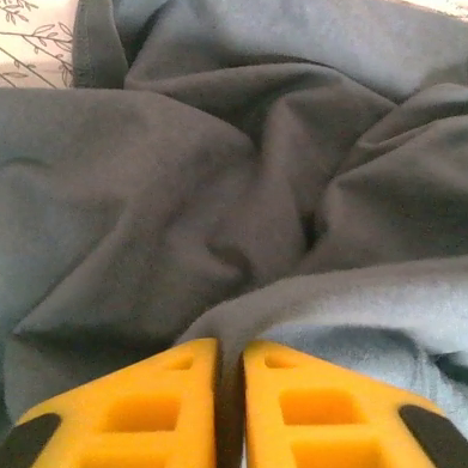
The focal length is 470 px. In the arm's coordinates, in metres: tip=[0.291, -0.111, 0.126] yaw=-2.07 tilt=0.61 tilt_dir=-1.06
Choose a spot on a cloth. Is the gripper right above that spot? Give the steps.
Cloth: at (318, 169)
Where the gripper would land: (161, 304)
Error right in the picture ≈ 0.069 m
Error up in the picture ≈ 0.047 m
Picture right, in the arm's axes = (cos(yaw), sin(yaw)) = (cos(-2.07), sin(-2.07)) = (-0.479, -0.878)
Picture up, in the arm's axes = (-sin(yaw), cos(yaw)) = (0.878, -0.479)
Move = error right * picture right + error up * picture up = 0.069 * (-0.479, -0.878) + 0.047 * (0.878, -0.479) = (0.008, -0.083) m
Goal = tip + move = (0.291, -0.111) + (0.008, -0.083) = (0.299, -0.194) m
Distance to move = sqrt(0.008^2 + (-0.083)^2) = 0.083 m
Lined up (within 0.02 m)? 0.083 >= 0.02, so no
